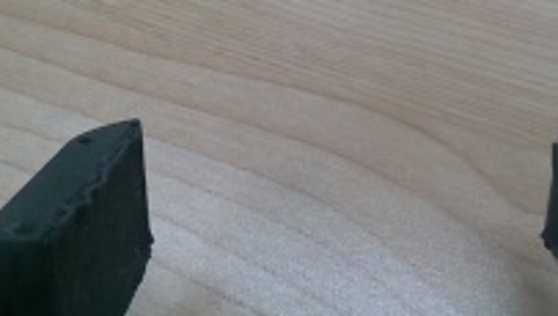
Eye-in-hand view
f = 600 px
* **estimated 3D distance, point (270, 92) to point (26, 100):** 61 mm
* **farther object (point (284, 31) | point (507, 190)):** Point (284, 31)
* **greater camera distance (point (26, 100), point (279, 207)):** Point (26, 100)
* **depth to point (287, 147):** 134 mm
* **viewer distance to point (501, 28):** 145 mm
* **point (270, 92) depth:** 142 mm
